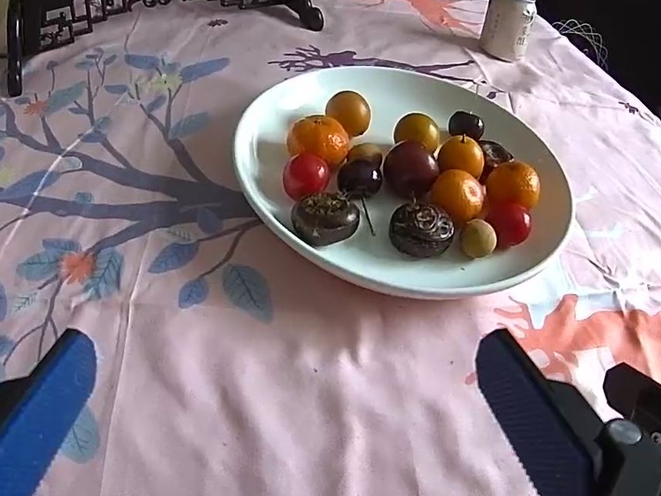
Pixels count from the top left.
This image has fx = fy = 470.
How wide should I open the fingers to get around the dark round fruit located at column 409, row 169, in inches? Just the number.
1.5
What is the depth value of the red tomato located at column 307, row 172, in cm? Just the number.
30.7
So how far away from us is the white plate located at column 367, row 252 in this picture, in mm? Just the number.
292
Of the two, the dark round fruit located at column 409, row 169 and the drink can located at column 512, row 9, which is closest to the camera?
dark round fruit
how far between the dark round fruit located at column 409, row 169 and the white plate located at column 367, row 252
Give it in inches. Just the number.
2.7
